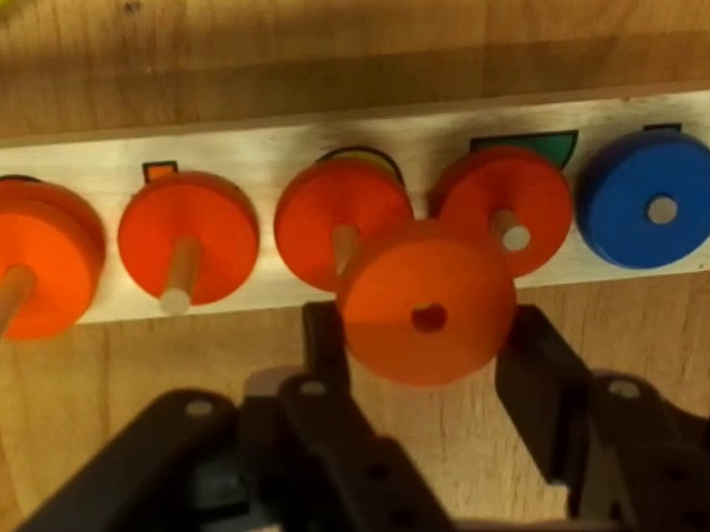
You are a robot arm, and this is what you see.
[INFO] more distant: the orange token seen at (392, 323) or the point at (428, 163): point at (428, 163)
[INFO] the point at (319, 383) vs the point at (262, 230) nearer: point at (319, 383)
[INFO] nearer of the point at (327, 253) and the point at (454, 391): point at (327, 253)
